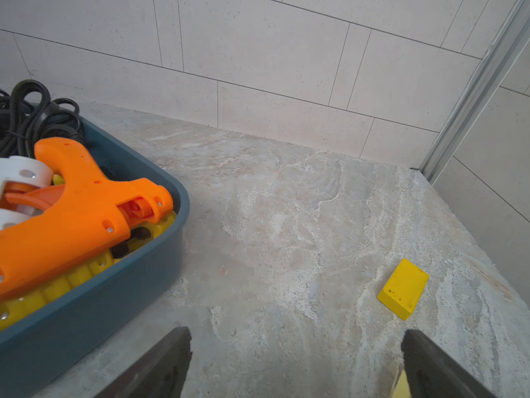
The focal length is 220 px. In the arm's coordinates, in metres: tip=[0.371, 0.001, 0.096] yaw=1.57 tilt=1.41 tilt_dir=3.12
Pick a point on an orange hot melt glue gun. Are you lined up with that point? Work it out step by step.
Orange hot melt glue gun: pixel (73, 220)
Where the gripper would land if lowered vertically: below the image
Gap right in the image ~ -0.132 m
Gap up in the image ~ 0.053 m
Image right, in the arm's axes = (cos(yaw), sin(yaw)) = (cos(1.57), sin(1.57)) = (0.001, 1.000)
Image up, in the arm's axes = (-sin(yaw), cos(yaw)) = (-1.000, 0.001)
Move = gap right * image right + gap up * image up = -0.132 * (0.001, 1.000) + 0.053 * (-1.000, 0.001) = (-0.053, -0.132) m
Target = tip + move = (0.371, 0.001) + (-0.053, -0.132) = (0.318, -0.131) m
Distance to move = sqrt((-0.053)**2 + (-0.132)**2) = 0.142 m
Lined up (within 0.02 m)? 0.142 >= 0.02, so no
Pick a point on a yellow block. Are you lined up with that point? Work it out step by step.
Yellow block: pixel (403, 288)
Where the gripper would land if lowered vertically: below the image
Gap right in the image ~ 0.121 m
Gap up in the image ~ 0.092 m
Image right, in the arm's axes = (cos(yaw), sin(yaw)) = (cos(1.57), sin(1.57)) = (0.001, 1.000)
Image up, in the arm's axes = (-sin(yaw), cos(yaw)) = (-1.000, 0.001)
Move = gap right * image right + gap up * image up = 0.121 * (0.001, 1.000) + 0.092 * (-1.000, 0.001) = (-0.092, 0.121) m
Target = tip + move = (0.371, 0.001) + (-0.092, 0.121) = (0.279, 0.122) m
Distance to move = sqrt((-0.092)**2 + 0.121**2) = 0.152 m
Lined up (within 0.02 m)? 0.152 >= 0.02, so no
